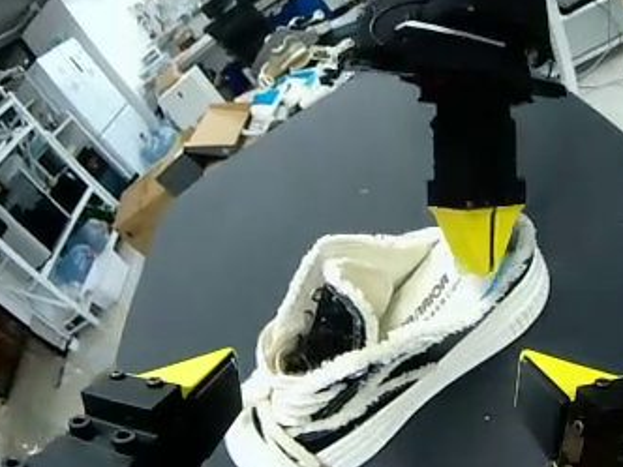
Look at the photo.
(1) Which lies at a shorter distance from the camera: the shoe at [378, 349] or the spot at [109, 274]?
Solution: the shoe at [378, 349]
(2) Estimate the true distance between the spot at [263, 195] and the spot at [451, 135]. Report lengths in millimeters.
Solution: roughly 410 millimeters
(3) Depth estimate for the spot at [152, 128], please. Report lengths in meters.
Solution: roughly 4.210 meters
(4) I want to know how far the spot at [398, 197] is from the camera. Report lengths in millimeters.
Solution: roughly 382 millimeters
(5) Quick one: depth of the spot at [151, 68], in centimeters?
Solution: roughly 430.2 centimeters
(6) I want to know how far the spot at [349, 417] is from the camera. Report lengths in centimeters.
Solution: roughly 20.8 centimeters
